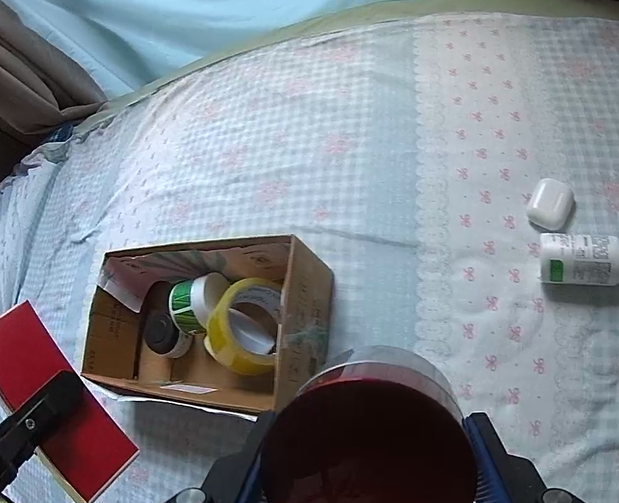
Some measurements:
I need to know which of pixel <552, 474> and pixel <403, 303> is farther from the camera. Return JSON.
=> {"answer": "pixel <403, 303>"}
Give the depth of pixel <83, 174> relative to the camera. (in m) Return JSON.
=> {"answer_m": 0.865}
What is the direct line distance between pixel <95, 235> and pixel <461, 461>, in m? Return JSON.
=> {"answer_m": 0.804}
